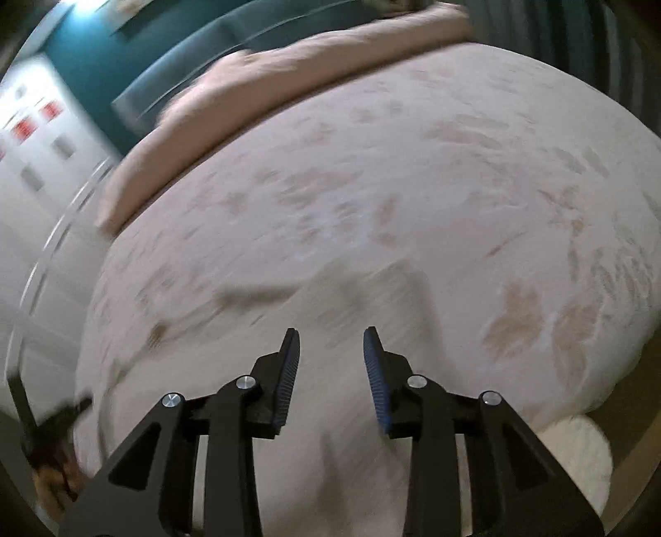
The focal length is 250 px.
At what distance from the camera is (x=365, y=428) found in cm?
16.2

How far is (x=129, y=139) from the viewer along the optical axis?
1372 mm

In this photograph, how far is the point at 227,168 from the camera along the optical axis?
54.6 cm

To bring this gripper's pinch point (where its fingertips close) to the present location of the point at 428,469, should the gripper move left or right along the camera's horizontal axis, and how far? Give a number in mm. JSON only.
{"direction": "right", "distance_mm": 23}

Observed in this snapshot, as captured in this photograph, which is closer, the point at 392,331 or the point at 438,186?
the point at 392,331

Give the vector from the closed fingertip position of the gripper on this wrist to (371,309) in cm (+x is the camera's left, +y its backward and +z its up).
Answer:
(-3.6, -9.1, 0.2)

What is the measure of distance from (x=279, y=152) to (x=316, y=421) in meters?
0.47

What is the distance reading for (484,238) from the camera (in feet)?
0.68

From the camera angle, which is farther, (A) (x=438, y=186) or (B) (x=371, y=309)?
(A) (x=438, y=186)

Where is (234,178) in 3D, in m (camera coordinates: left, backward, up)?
(0.200, -0.493, 0.196)

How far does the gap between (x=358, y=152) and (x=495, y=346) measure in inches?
12.80

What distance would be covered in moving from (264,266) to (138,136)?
2.01 m

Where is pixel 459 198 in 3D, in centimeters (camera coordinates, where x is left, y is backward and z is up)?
(-14.2, -24.3, 7.8)

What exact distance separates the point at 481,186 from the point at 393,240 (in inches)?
4.90

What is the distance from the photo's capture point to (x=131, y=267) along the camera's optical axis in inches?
20.62

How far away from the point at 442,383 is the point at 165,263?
1.652ft

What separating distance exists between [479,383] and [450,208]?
175 mm

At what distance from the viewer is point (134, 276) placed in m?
0.49

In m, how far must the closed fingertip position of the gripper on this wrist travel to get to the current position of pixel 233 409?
0.07

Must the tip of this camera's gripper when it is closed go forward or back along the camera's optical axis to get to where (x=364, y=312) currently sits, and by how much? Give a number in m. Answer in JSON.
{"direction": "forward", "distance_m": 0.092}

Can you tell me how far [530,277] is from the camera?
16.8 cm

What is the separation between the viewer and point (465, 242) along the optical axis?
212 mm

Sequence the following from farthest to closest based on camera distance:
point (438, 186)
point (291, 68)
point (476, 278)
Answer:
point (291, 68)
point (438, 186)
point (476, 278)

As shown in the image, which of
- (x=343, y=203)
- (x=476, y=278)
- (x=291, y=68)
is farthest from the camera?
(x=291, y=68)

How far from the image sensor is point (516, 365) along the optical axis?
0.466 ft

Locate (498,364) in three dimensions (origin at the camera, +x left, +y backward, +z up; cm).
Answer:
(-12.6, -14.9, -6.9)

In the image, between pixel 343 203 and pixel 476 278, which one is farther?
pixel 343 203
